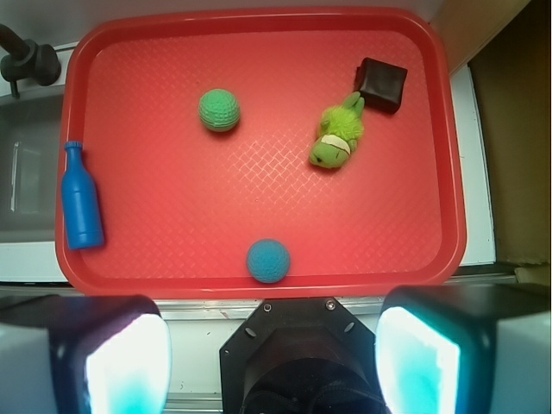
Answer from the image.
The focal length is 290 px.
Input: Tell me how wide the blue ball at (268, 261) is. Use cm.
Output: 4 centimeters
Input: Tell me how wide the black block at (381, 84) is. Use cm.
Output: 5 centimeters
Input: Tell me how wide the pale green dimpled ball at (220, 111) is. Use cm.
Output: 4 centimeters
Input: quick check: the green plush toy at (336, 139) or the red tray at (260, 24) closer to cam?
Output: The green plush toy
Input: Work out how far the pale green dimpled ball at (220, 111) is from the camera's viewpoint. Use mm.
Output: 281 millimeters
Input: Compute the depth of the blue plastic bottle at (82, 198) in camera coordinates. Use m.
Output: 0.28 meters
